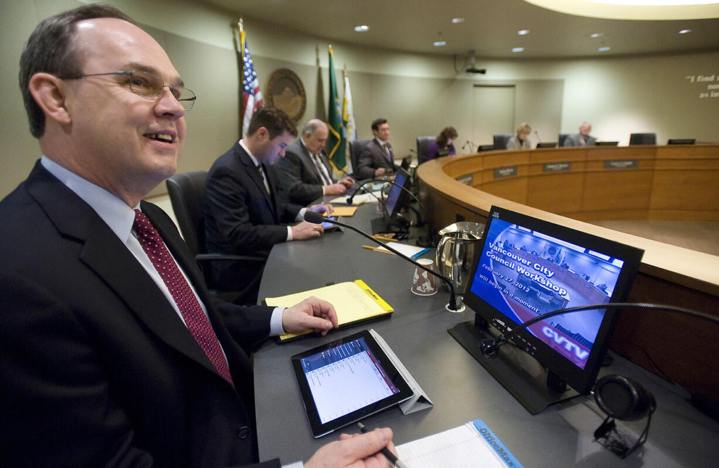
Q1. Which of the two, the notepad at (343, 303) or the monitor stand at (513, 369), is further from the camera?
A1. notepad

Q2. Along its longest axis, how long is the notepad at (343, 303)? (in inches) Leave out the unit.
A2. 11.7

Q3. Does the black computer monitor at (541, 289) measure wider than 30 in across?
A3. No.

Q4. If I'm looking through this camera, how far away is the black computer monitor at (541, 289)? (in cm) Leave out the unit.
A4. 73.4

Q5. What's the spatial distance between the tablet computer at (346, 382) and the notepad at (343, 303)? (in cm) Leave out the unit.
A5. 29.8

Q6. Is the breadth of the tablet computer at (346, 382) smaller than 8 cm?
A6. No.

